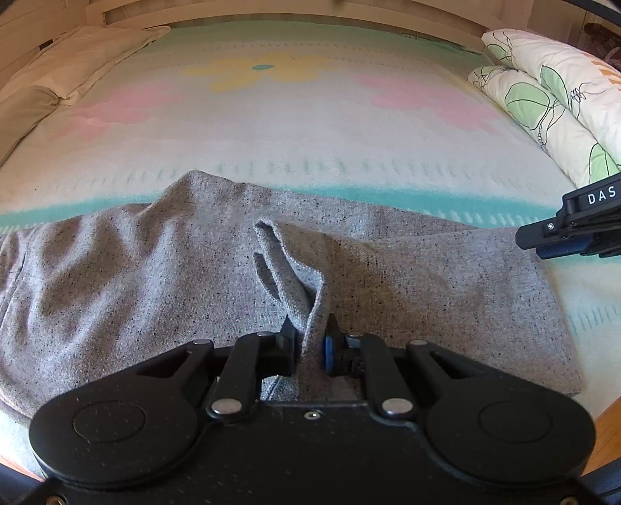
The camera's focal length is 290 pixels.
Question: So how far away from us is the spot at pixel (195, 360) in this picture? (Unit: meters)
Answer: Somewhere near 0.080 meters.

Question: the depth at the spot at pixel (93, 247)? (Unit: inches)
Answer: Depth: 7.4 inches.

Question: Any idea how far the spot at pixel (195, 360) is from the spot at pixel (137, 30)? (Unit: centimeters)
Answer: Approximately 134.7 centimeters.

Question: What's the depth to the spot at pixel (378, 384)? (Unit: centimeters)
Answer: About 7.1 centimeters from the camera.

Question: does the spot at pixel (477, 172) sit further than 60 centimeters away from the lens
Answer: No.

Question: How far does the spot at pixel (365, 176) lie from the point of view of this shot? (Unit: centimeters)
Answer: It's about 32.1 centimeters away.

